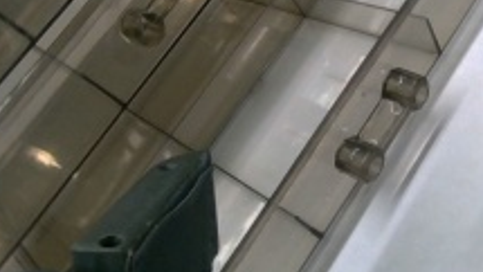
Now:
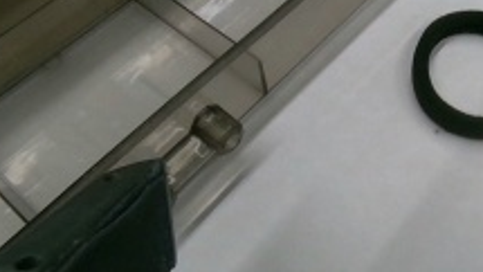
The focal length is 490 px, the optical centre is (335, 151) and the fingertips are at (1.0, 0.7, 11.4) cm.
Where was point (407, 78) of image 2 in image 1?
out of view
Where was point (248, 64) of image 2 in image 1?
[416, 27]
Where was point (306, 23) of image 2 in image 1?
out of view
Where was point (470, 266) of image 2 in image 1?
out of view
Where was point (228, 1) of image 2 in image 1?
out of view
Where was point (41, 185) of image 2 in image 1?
[270, 175]
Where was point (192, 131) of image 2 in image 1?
[383, 95]
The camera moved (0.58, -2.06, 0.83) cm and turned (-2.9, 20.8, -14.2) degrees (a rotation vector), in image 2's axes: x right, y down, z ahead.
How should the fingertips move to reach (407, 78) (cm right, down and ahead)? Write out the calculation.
In image 1: out of view, so can't triangulate
Depth by eye: about 16.1 cm
Right of the camera = (x - centre x) * depth / focal length = (407 - 335) * 16.1 / 490 = 2.4 cm
Down from the camera = (y - centre y) * depth / focal length = (78 - 151) * 16.1 / 490 = -2.4 cm
Offset = (right, down, depth) - fingertips = (2.4, -2.4, 16.1) - (1.0, 0.7, 11.4) = (1.4, -3.1, 4.7) cm
Between the fingers? no
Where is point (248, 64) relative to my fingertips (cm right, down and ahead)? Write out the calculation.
In image 1: (416, 27)
Lens distortion: small
Without the rotation = (416, 27) rotated by (2.9, -20.8, 14.2) degrees = (270, 3)
Parallax in y = 3 - 64 = -61 px
Pixels from centre = 3 - 151 = -148 px
Depth = (focal length * move down - pixels from centre * move ahead) / parallax = (490 * (-2.06) - (-148) * 0.83) / (-61) = (-1009.4 - (-122.84)) / (-61) = -886.56 / (-61) = 14.5 cm
Right of the camera = (x - centre x) * depth / focal length = (248 - 335) * 14.5 / 490 = -2.6 cm
Down from the camera = (y - centre y) * depth / focal length = (64 - 151) * 14.5 / 490 = -2.6 cm
Offset = (right, down, depth) - fingertips = (-2.6, -2.6, 14.5) - (1.0, 0.7, 11.4) = (-3.6, -3.3, 3.1) cm
Between the fingers? no
